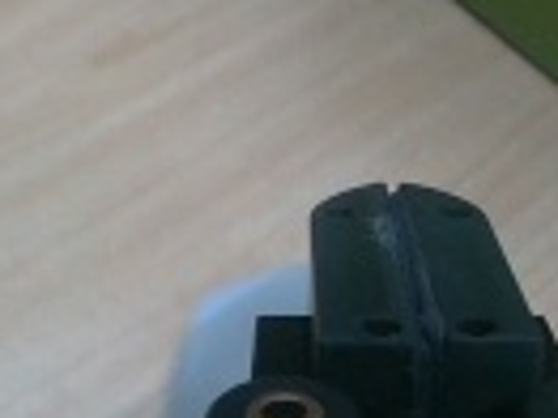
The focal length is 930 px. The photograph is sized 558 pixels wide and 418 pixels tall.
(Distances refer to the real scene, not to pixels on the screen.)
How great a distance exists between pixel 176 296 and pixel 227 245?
0.019 m

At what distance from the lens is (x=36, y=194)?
249 millimetres

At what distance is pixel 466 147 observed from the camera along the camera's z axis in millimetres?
250

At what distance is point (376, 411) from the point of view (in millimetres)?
83

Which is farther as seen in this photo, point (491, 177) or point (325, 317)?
point (491, 177)

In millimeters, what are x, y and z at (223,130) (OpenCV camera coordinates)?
(-15, -22, 257)

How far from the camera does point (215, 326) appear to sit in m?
0.224

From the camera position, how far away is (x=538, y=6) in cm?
24.7

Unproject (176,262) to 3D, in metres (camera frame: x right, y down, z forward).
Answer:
(-0.026, 0.014, 0.235)

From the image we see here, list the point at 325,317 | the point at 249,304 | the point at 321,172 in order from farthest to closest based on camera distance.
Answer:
the point at 321,172
the point at 249,304
the point at 325,317

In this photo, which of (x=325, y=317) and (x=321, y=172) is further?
(x=321, y=172)

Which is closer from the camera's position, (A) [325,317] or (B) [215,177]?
(A) [325,317]

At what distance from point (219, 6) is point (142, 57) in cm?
2.9

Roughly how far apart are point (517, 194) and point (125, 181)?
10.4 cm

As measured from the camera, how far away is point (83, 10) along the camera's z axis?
286 mm

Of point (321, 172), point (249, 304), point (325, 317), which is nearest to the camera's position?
point (325, 317)

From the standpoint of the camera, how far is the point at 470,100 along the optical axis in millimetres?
258

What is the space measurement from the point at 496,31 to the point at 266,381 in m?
0.213

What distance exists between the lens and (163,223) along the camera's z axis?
24.1 cm

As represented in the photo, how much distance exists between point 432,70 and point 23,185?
118 mm

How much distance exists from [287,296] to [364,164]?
4.5 cm

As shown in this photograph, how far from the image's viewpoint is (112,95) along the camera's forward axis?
0.875ft

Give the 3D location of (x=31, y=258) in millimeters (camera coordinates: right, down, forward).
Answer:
(-63, 13, 238)
